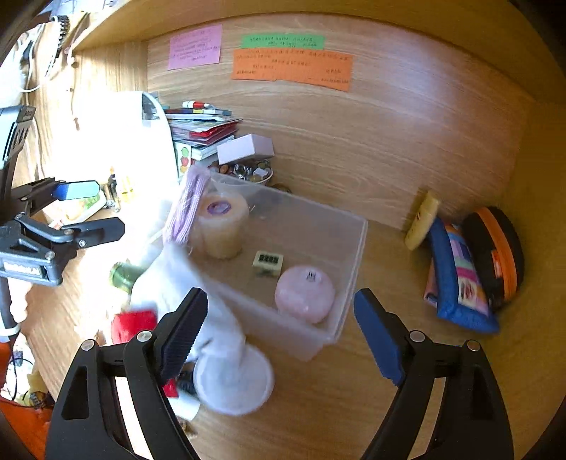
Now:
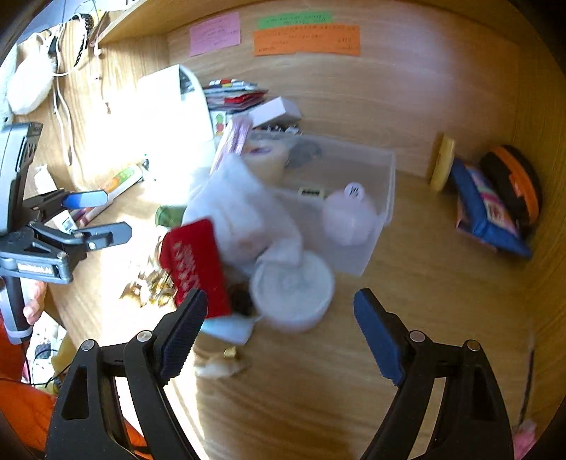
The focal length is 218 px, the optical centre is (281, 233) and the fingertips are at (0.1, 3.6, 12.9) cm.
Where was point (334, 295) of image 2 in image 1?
[274, 388]
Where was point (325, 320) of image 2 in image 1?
[266, 405]
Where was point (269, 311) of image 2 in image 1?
[210, 402]
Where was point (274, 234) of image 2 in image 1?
[215, 334]
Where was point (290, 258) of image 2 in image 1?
[231, 356]
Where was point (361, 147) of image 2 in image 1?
[331, 208]
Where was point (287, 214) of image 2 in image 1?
[230, 312]
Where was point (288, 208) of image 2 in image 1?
[231, 306]
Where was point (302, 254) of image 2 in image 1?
[243, 352]
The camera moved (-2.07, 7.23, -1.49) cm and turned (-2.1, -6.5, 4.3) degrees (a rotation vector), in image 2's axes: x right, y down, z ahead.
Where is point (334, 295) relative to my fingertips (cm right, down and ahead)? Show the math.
In image 1: (274, 388)
Lens distortion: too large to triangulate
Depth by eye ≈ 18.4 cm
Right of the camera ≈ 4.7 cm
Down from the camera ≈ 5.5 cm
Offset = (right, down, depth) - fingertips = (4.7, 5.5, 18.4) - (0.1, 3.6, 12.9) = (4.6, 1.9, 5.5) cm
Between the fingers? no
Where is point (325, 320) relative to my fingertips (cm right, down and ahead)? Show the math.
In image 1: (266, 405)
Lens distortion: too large to triangulate
Depth by eye ≈ 16.7 cm
Right of the camera ≈ 3.7 cm
Down from the camera ≈ 7.1 cm
Offset = (right, down, depth) - fingertips = (3.7, 7.1, 16.7) - (0.1, 3.6, 12.9) = (3.6, 3.5, 3.8) cm
Between the fingers? no
